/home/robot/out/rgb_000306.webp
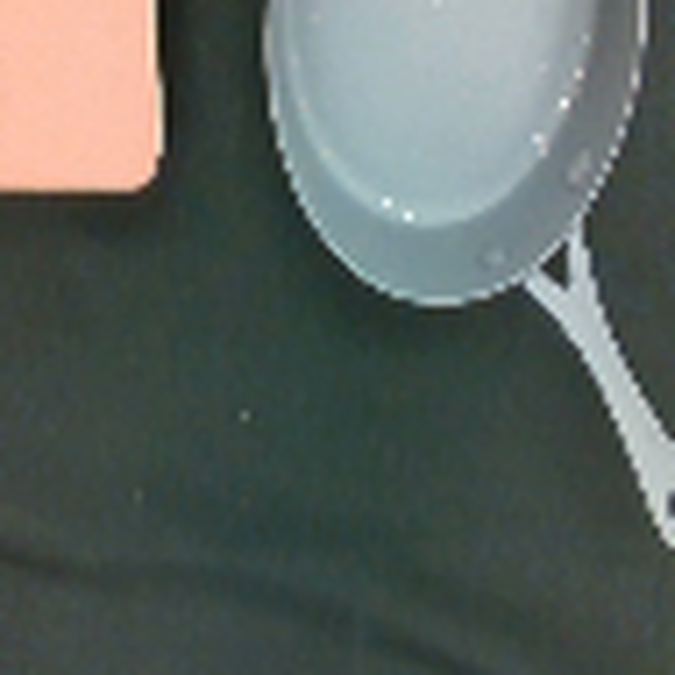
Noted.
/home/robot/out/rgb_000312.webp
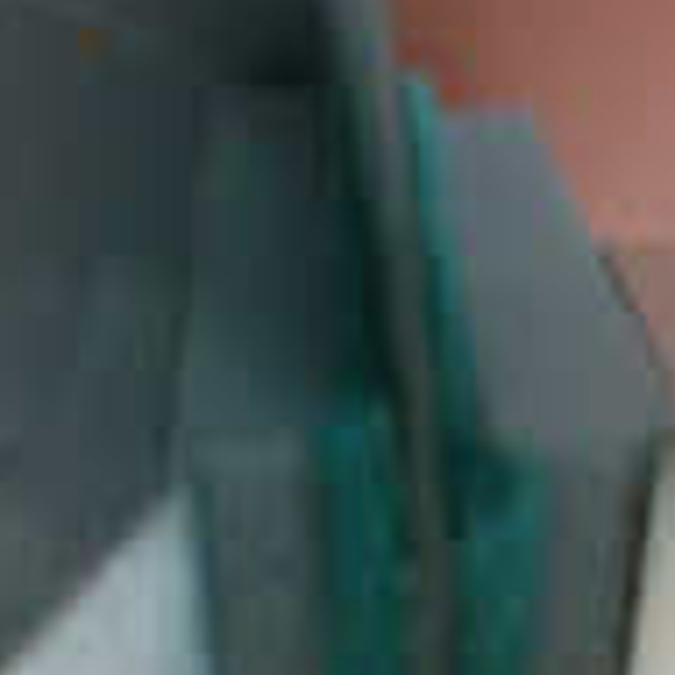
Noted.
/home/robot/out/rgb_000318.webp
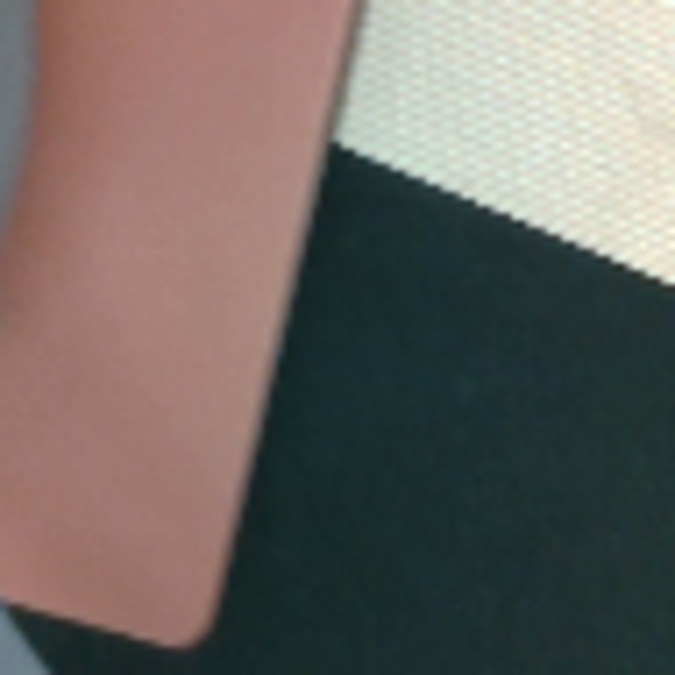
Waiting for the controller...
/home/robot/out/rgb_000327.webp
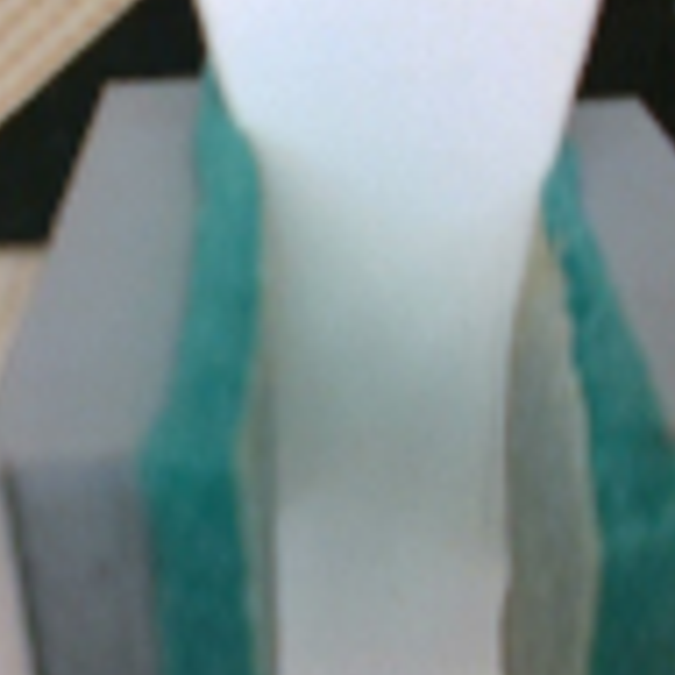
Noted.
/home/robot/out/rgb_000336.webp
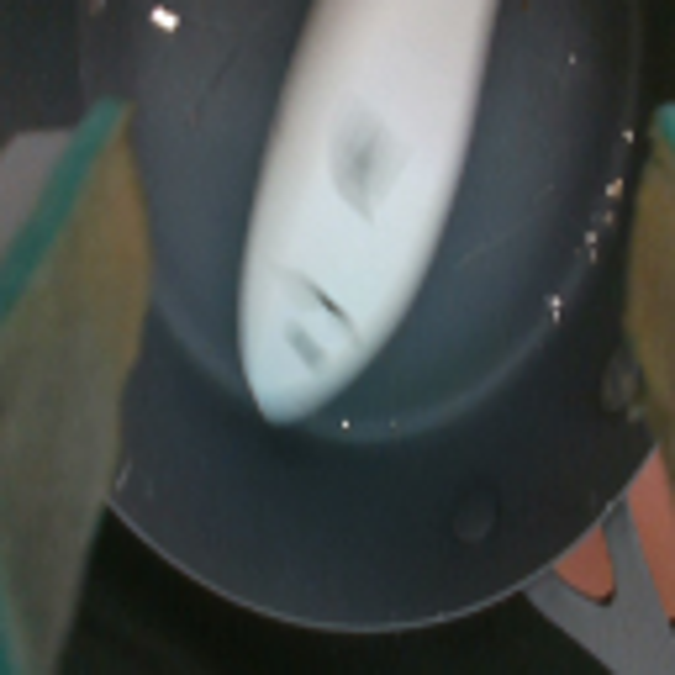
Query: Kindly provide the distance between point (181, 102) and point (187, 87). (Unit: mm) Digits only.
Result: 3
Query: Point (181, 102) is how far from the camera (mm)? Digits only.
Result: 169
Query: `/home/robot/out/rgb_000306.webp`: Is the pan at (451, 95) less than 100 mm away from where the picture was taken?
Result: Nope
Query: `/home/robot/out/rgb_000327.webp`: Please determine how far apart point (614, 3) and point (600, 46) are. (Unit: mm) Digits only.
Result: 4
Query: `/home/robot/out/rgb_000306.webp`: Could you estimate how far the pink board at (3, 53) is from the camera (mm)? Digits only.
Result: 264
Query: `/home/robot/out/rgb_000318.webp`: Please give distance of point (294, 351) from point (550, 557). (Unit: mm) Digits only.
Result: 88
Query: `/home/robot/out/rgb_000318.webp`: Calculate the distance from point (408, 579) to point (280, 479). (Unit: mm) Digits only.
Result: 45
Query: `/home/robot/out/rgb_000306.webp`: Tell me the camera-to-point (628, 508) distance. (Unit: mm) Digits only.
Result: 373
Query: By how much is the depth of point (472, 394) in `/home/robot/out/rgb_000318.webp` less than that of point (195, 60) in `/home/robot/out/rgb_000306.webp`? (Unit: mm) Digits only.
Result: 73
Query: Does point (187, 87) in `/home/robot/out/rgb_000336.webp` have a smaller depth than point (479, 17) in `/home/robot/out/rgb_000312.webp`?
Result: Nope
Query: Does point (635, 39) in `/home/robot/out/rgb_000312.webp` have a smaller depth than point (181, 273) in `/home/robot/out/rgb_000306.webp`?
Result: Yep
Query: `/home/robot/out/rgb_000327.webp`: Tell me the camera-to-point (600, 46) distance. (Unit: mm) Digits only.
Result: 116
